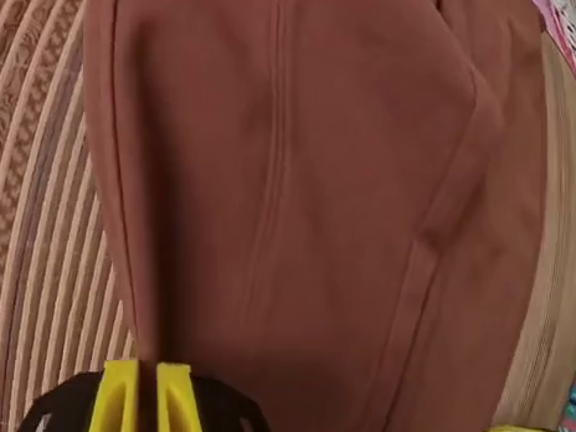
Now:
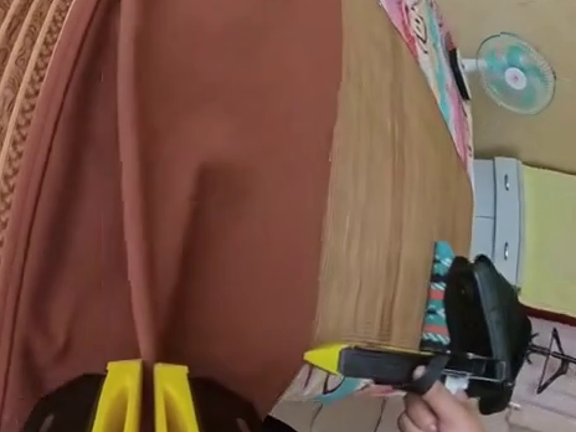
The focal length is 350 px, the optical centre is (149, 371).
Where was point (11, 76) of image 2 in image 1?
out of view
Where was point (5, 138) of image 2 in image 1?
out of view
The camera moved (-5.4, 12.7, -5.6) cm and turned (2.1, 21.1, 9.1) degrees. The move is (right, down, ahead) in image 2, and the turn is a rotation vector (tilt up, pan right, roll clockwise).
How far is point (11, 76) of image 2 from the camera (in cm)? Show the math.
Match in image 1: out of view, so can't triangulate
Depth ~ 16.0 cm
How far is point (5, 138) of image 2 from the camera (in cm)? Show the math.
Match in image 1: out of view, so can't triangulate
Depth ~ 17.3 cm
